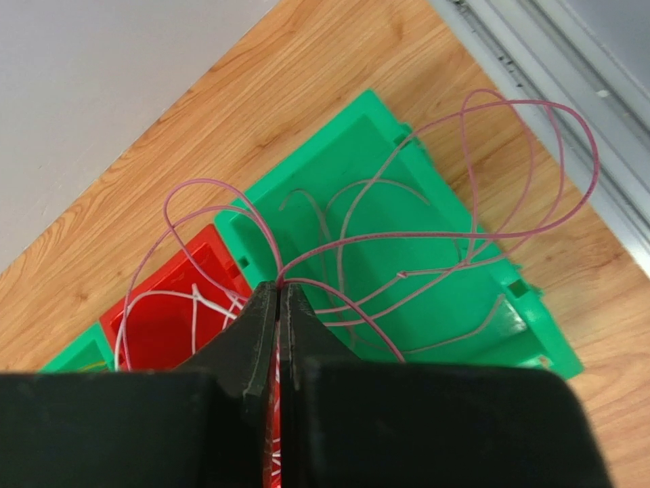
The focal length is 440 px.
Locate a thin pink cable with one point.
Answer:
[420,234]

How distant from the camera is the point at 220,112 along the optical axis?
359 millimetres

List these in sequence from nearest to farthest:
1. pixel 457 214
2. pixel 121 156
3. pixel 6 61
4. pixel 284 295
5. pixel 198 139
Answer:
pixel 284 295 < pixel 457 214 < pixel 6 61 < pixel 198 139 < pixel 121 156

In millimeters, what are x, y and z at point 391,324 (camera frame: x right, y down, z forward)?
(44, 55, 304)

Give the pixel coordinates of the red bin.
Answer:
(165, 326)

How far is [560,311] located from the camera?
0.273m

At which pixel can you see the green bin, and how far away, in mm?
(460, 316), 289 mm

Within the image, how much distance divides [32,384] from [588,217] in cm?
29.5

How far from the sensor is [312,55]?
13.02 inches

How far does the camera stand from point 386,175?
30.5cm

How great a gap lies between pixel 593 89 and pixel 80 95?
0.363 m

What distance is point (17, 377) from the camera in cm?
3.2

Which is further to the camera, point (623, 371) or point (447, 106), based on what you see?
point (447, 106)

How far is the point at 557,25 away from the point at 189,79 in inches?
11.00

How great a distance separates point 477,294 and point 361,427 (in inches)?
10.65

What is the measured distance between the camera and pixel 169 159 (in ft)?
1.237

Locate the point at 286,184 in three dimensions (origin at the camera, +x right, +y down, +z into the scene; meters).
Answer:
(-0.023, -0.035, 0.255)

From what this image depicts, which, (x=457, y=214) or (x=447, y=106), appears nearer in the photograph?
(x=457, y=214)

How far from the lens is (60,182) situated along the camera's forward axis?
384 mm

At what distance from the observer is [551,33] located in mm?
319
